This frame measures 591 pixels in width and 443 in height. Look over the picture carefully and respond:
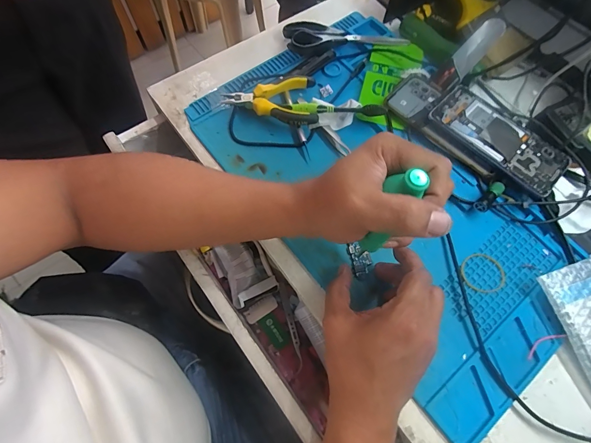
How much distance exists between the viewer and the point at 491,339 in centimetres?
32.5

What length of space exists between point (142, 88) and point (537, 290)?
1677 millimetres

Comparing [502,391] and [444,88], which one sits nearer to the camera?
[502,391]

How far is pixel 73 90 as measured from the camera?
0.513 meters

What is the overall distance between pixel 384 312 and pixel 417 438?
12.9 cm

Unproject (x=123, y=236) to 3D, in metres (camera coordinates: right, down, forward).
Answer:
(-0.161, 0.014, 0.306)

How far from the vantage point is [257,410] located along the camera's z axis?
0.484 m

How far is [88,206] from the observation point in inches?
11.08

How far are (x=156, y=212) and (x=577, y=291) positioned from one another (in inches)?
16.21

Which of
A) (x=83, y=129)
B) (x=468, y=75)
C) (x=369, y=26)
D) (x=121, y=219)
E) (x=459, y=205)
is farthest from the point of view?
(x=83, y=129)

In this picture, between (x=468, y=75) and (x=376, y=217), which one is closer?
(x=376, y=217)

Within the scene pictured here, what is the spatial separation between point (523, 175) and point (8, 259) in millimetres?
494

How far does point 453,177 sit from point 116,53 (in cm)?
57.6

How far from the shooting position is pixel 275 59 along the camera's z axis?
0.453 meters

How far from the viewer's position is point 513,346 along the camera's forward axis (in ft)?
1.060

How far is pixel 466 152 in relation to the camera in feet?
1.270

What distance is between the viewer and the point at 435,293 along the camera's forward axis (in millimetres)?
299

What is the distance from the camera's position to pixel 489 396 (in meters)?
0.303

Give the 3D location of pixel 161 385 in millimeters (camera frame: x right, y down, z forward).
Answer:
(-134, 164, 328)

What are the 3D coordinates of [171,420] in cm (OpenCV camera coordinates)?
(-12.0, 19.2, 31.6)

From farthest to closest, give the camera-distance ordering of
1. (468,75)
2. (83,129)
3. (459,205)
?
(83,129) > (468,75) > (459,205)

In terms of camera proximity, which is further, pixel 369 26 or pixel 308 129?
pixel 369 26

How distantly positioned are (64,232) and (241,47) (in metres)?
0.344
